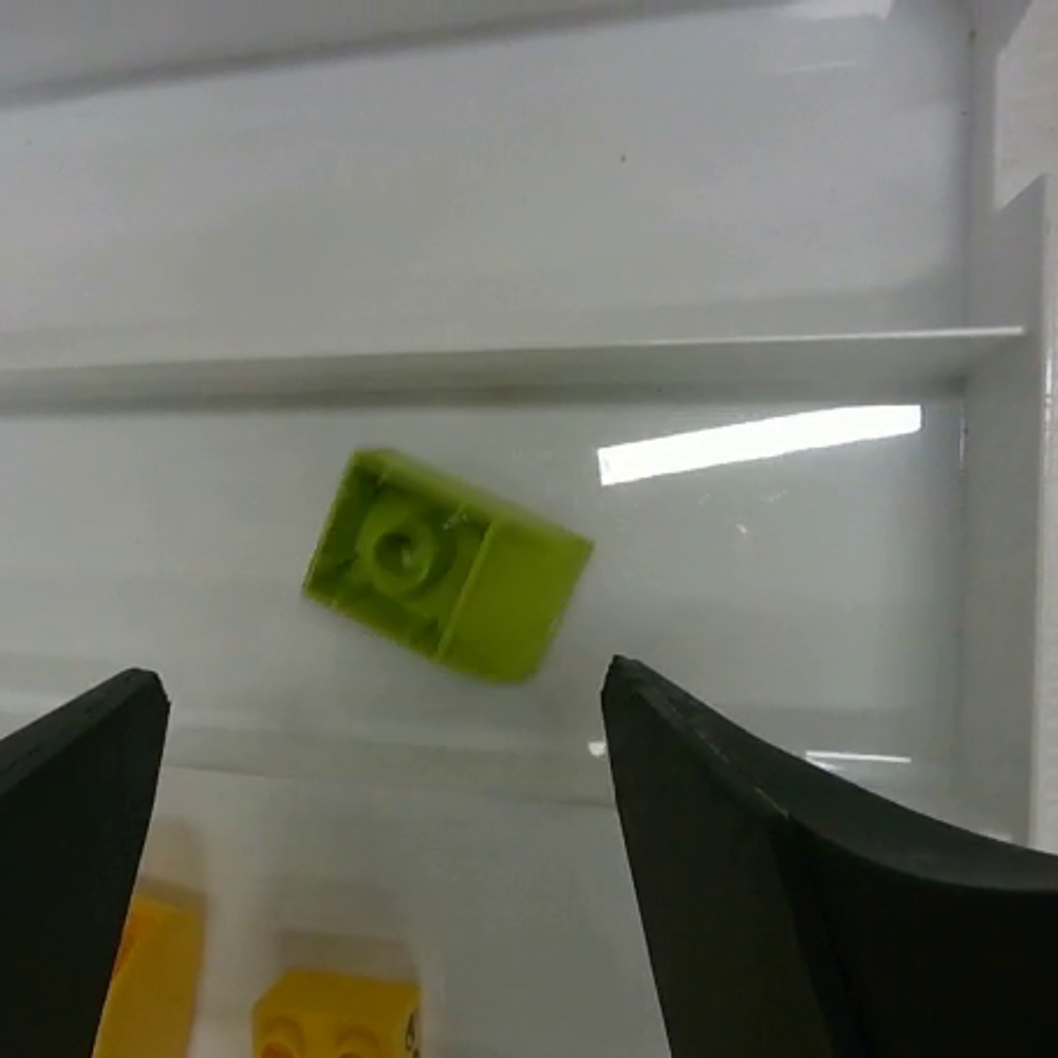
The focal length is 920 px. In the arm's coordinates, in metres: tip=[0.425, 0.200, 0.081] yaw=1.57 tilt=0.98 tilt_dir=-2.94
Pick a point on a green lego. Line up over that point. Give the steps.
Green lego: at (439, 565)
Spot straight below the gripper: (460, 672)
Gap right in the picture ≈ 0.002 m
Gap up in the picture ≈ 0.022 m
Picture right, in the arm's axes = (cos(yaw), sin(yaw)) = (cos(1.57), sin(1.57)) = (0.001, 1.000)
Picture up, in the arm's axes = (-sin(yaw), cos(yaw)) = (-1.000, 0.001)
Move = gap right * picture right + gap up * picture up = 0.002 * (0.001, 1.000) + 0.022 * (-1.000, 0.001) = (-0.022, 0.002) m
Target = tip + move = (0.425, 0.200) + (-0.022, 0.002) = (0.403, 0.202) m
Length of the move = sqrt((-0.022)^2 + 0.002^2) = 0.022 m
Lined up before the move (within 0.02 m)? 0.022 >= 0.02, so no
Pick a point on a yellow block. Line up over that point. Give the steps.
Yellow block: at (334, 1035)
Spot straight below the gripper: (460, 672)
Gap right in the picture ≈ -0.023 m
Gap up in the picture ≈ -0.072 m
Picture right, in the arm's axes = (cos(yaw), sin(yaw)) = (cos(1.57), sin(1.57)) = (0.001, 1.000)
Picture up, in the arm's axes = (-sin(yaw), cos(yaw)) = (-1.000, 0.001)
Move = gap right * picture right + gap up * picture up = -0.023 * (0.001, 1.000) + (-0.072) * (-1.000, 0.001) = (0.072, -0.023) m
Target = tip + move = (0.425, 0.200) + (0.072, -0.023) = (0.497, 0.177) m
Length of the move = sqrt(0.072^2 + (-0.023)^2) = 0.076 m
Lined up before the move (within 0.02 m)? 0.076 >= 0.02, so no
